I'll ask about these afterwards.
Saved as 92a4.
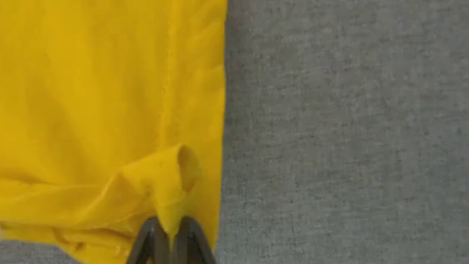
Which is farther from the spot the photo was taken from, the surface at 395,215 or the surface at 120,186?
I think the surface at 395,215.
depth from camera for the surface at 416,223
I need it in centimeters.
It's 13.2 cm away.
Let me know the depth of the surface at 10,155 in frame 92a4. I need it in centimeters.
Estimated at 12.4 cm.
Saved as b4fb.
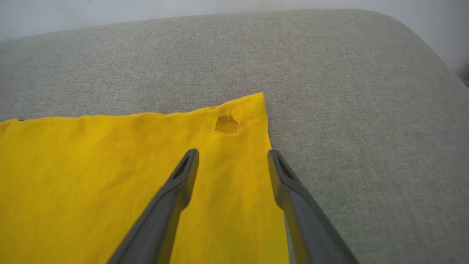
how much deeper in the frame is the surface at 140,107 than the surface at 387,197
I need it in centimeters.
My estimate is 3.9 cm.
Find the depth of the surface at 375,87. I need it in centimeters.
Somewhere near 17.2 cm.
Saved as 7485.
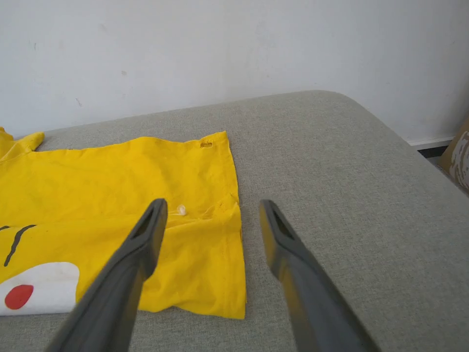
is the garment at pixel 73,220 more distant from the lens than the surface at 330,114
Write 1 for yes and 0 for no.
0
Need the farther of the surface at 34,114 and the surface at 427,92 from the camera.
My answer is the surface at 427,92.
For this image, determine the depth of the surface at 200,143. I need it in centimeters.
Around 33.1 cm.
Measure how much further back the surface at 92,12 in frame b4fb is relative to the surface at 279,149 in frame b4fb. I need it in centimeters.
The surface at 92,12 in frame b4fb is 22.6 cm farther back.
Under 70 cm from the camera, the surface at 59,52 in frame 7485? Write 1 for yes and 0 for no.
1
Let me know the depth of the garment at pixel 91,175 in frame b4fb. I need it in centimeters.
Maybe 12.3 cm.
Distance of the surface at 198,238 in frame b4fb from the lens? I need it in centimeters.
It's about 10.4 cm away.
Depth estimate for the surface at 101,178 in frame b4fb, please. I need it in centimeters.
Estimated at 12.2 cm.
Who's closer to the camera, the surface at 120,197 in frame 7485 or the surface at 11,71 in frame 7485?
The surface at 120,197 in frame 7485 is in front.
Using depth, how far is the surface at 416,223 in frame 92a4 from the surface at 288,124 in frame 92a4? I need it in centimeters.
About 4.8 cm apart.
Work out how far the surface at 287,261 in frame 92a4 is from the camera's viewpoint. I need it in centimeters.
Close to 13.2 cm.
